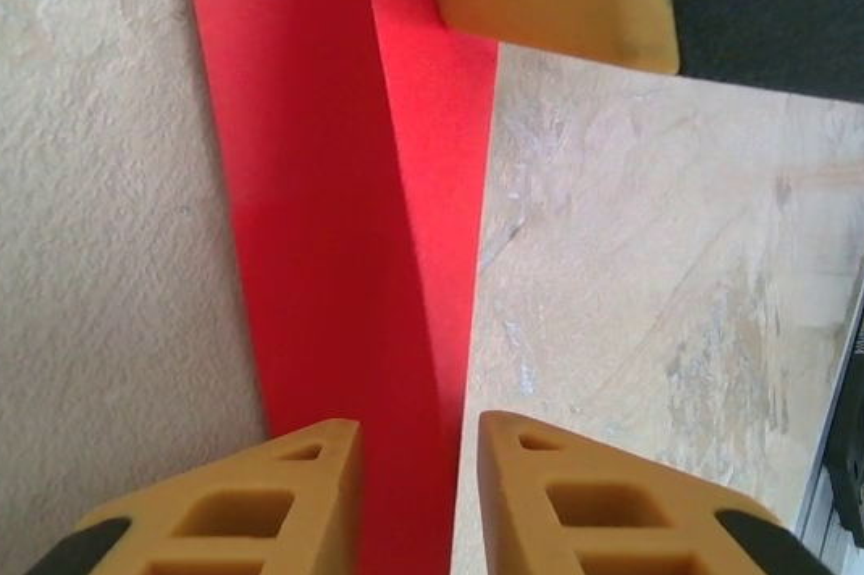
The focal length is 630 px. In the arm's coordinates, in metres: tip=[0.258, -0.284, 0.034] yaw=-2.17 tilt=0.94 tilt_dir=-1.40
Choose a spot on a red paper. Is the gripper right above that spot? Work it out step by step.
Red paper: pixel (354, 109)
Going straight down, the gripper lands at: (413, 440)
Offset right in the image ≈ -0.012 m
Offset up in the image ≈ 0.048 m
Image right, in the arm's axes = (cos(yaw), sin(yaw)) = (cos(-2.17), sin(-2.17)) = (-0.564, -0.826)
Image up, in the arm's axes = (-sin(yaw), cos(yaw)) = (0.826, -0.564)
Move = offset right · image right + offset up · image up = -0.012 · (-0.564, -0.826) + 0.048 · (0.826, -0.564) = (0.046, -0.017) m
New position = tip + move = (0.258, -0.284) + (0.046, -0.017) = (0.304, -0.301) m
Length of the move = √(0.046² + (-0.017)²) = 0.049 m
Lined up (within 0.02 m)? 0.049 ≥ 0.02, so no
